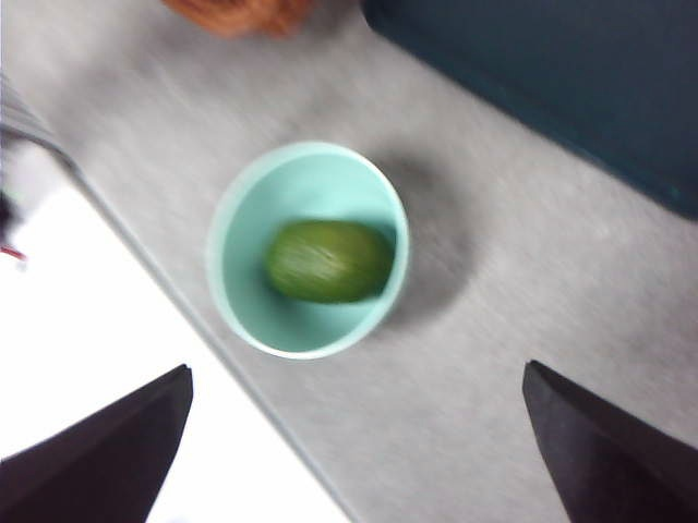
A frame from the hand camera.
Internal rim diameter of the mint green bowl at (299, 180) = 11 cm
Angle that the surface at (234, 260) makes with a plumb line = 16°
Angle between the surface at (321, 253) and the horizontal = 1°
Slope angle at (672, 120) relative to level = 1°
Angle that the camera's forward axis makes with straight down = 26°
